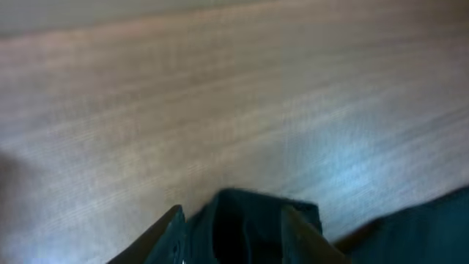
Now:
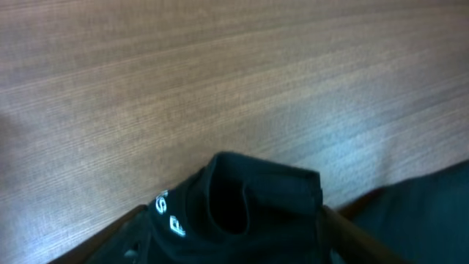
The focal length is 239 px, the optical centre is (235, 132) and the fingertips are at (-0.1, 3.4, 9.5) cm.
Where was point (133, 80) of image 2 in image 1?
[141, 122]
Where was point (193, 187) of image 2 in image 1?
[198, 226]
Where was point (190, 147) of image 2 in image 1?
[194, 183]
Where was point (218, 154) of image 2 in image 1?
[220, 190]
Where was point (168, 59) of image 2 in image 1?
[173, 101]
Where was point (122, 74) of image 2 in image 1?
[131, 117]
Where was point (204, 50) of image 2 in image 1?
[206, 91]
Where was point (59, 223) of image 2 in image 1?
[70, 263]
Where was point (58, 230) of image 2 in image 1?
out of view
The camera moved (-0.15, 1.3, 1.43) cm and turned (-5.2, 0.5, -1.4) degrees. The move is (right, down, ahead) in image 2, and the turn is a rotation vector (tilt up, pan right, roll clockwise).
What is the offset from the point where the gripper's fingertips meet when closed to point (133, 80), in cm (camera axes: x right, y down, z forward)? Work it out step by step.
Match in image 1: (141, 122)
Lens distortion: small
With the camera's turn undone = (141, 122) rotated by (5.2, -0.5, 1.4) degrees = (138, 98)
Disparity in y = 98 − 80 = 18 px
Pixels from centre = 98 − 132 = -34 px
Depth = (focal length × move down − pixels from centre × move ahead) ÷ disparity = (239 × 1.3 − (-34) × 1.43) ÷ 18 = (310.7 − (-48.62)) ÷ 18 = 359.32 ÷ 18 = 20.0 cm
Right of the camera = (x − centre x) × depth ÷ focal length = (133 − 235) × 20.0 ÷ 239 = -8.5 cm
Down from the camera = (y − centre y) × depth ÷ focal length = (80 − 132) × 20.0 ÷ 239 = -4.4 cm
Offset = (right, down, depth) − fingertips = (-8.5, -4.4, 20.0) − (-0.1, 3.4, 9.5) = (-8.4, -7.8, 10.5) cm
Would closing now pinch that exact spot? no
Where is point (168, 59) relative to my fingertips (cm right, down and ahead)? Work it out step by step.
Match in image 1: (173, 101)
Lens distortion: small
With the camera's turn undone = (173, 101) rotated by (5.2, -0.5, 1.4) degrees = (171, 77)
Disparity in y = 77 − 59 = 18 px
Pixels from centre = 77 − 132 = -55 px
Depth = (focal length × move down − pixels from centre × move ahead) ÷ disparity = (239 × 1.3 − (-55) × 1.43) ÷ 18 = (310.7 − (-78.65)) ÷ 18 = 389.35 ÷ 18 = 21.6 cm
Right of the camera = (x − centre x) × depth ÷ focal length = (168 − 235) × 21.6 ÷ 239 = -6.1 cm
Down from the camera = (y − centre y) × depth ÷ focal length = (59 − 132) × 21.6 ÷ 239 = -6.6 cm
Offset = (right, down, depth) − fingertips = (-6.1, -6.6, 21.6) − (-0.1, 3.4, 9.5) = (-6.0, -10.0, 12.1) cm
Would closing now pinch that exact spot? no
